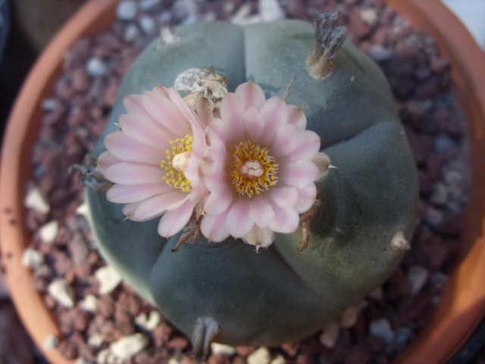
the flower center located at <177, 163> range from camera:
13 centimetres
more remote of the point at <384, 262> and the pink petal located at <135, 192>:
the point at <384, 262>
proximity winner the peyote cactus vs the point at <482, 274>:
the peyote cactus
